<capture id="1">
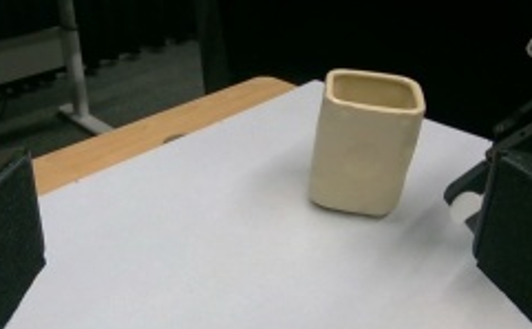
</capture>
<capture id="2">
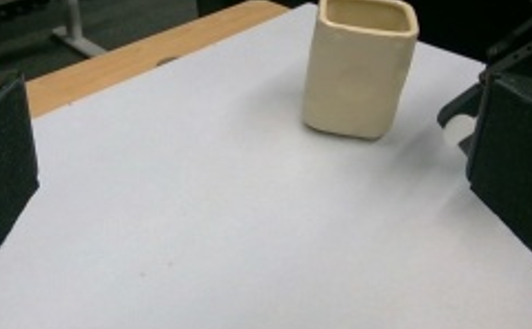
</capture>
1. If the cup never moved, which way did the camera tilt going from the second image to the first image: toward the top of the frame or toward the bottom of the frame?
toward the top of the frame
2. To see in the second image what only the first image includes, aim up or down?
up
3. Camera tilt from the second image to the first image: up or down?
up
